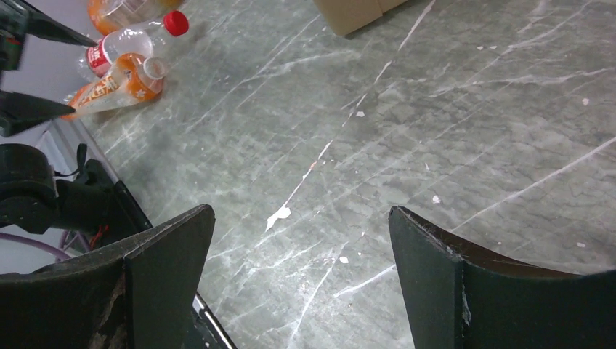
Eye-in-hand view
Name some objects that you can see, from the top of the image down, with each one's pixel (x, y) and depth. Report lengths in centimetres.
1. clear plastic bottle: [155, 38], 50.6 cm
2. clear plastic bottle: [134, 78], 44.7 cm

